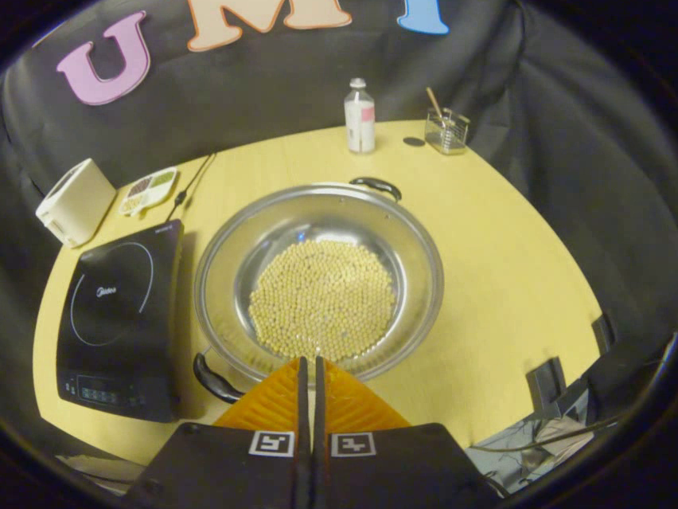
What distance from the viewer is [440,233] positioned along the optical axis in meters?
0.376

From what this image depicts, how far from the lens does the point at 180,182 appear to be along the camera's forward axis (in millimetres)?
515

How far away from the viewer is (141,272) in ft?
0.946

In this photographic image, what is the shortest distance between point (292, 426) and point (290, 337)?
21.3 centimetres

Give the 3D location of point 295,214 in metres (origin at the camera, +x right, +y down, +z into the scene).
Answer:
(-0.060, -0.063, 0.347)

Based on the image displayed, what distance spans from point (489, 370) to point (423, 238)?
0.660ft

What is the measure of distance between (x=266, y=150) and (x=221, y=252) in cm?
40.6

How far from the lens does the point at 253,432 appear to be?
0.204 feet

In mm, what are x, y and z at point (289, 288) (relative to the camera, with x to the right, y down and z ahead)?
(-64, 51, 324)

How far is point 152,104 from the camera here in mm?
373

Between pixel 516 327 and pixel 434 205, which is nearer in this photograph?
pixel 516 327

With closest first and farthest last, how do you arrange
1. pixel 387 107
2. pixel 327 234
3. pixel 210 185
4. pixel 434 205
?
pixel 327 234 < pixel 434 205 < pixel 210 185 < pixel 387 107

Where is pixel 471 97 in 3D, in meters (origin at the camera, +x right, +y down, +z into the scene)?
(0.423, -0.539, 0.560)

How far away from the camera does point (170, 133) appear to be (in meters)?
0.471

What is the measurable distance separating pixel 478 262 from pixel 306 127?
556 millimetres

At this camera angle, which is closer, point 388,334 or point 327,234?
point 388,334

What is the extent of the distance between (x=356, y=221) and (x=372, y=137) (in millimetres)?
282

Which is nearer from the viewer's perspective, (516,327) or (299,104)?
(516,327)

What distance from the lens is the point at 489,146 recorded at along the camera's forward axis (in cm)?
70.7

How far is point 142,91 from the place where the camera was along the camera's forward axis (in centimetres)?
32.6

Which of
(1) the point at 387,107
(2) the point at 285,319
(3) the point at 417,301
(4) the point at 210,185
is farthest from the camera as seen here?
(1) the point at 387,107

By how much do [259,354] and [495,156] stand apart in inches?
37.94

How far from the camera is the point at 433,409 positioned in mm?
219
